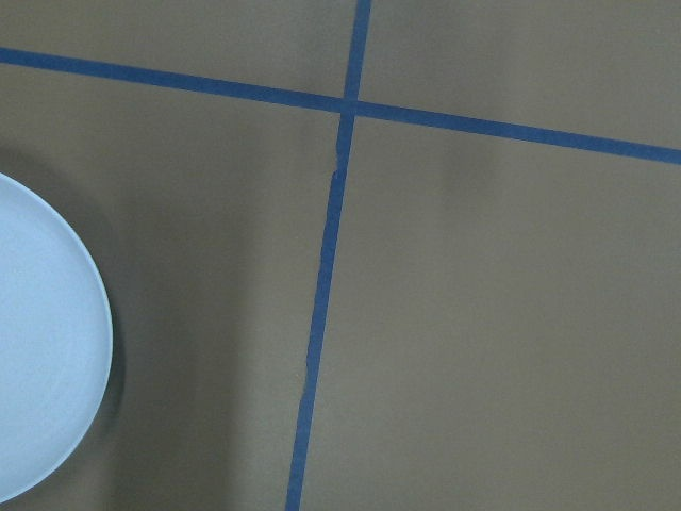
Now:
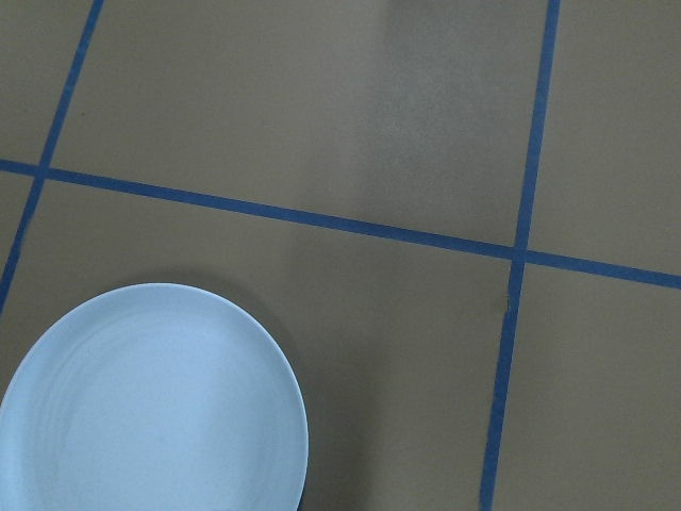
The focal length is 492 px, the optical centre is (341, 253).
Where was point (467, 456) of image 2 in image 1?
[295, 320]
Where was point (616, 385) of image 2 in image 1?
[445, 242]
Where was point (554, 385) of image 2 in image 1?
[383, 246]
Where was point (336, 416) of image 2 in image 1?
[157, 290]
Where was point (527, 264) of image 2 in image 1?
[356, 117]
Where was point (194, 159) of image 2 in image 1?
out of view
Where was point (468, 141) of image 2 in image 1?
out of view
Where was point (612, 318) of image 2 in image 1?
[444, 174]
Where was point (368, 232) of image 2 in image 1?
[180, 85]
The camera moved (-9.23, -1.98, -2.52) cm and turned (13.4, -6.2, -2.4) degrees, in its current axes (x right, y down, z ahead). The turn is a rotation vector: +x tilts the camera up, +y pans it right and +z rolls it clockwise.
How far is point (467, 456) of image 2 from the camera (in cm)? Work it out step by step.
In image 1: (295, 320)
Lens distortion: small
Corrected for the turn = (295, 320) rotated by (-13.4, 6.2, 2.4) degrees = (342, 442)
Disparity in x = 342 - 467 = -125 px
Pixels from centre = 342 - 341 = 1 px
Depth = (focal length · move right - pixels from centre · move ahead) / disparity = (492 · (-9.23) - 1 · (-2.52)) / (-125) = (-4541.16 - (-2.52)) / (-125) = -4538.64 / (-125) = 36.3 cm
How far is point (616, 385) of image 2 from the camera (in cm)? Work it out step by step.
In image 1: (445, 242)
Lens distortion: small
Corrected for the turn = (445, 242) rotated by (-13.4, 6.2, 2.4) degrees = (504, 366)
Disparity in x = 504 - 616 = -112 px
Pixels from centre = 504 - 341 = 163 px
Depth = (focal length · move right - pixels from centre · move ahead) / disparity = (492 · (-9.23) - 163 · (-2.52)) / (-112) = (-4541.16 - (-410.76)) / (-112) = -4130.4 / (-112) = 36.9 cm
